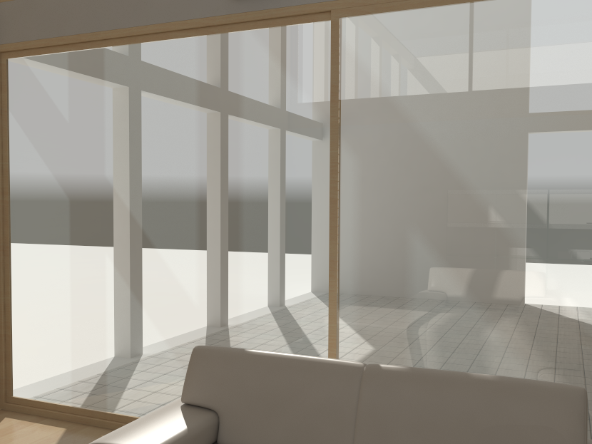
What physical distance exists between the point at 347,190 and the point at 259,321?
3.20 ft

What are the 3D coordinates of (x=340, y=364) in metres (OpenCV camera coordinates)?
(0.20, 0.63, 2.80)

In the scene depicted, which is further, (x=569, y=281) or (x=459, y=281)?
(x=459, y=281)

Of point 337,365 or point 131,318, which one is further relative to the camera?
point 131,318

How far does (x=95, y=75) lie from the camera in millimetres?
4317

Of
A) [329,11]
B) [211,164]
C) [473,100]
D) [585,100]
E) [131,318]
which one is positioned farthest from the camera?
[131,318]

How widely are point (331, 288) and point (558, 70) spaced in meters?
1.66

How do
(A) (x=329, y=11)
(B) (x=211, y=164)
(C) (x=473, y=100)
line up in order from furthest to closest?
(B) (x=211, y=164), (A) (x=329, y=11), (C) (x=473, y=100)

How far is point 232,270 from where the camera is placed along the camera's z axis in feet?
12.9

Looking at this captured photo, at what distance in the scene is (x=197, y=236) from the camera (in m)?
4.02

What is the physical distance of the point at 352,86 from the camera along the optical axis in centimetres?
358

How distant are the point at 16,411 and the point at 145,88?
2569 mm

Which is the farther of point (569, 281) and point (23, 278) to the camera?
point (23, 278)

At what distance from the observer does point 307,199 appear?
3.72 metres

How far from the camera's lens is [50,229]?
450cm

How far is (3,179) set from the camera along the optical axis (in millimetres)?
4668

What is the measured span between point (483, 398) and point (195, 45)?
272 cm

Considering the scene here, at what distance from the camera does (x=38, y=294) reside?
4564 millimetres

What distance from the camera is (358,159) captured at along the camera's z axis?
3571 millimetres

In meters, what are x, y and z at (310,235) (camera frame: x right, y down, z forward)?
(0.09, 0.08, 3.72)

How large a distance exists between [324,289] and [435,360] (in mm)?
739

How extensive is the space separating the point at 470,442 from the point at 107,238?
2.80m

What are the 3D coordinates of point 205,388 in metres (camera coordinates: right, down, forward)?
(-0.43, 0.79, 2.97)
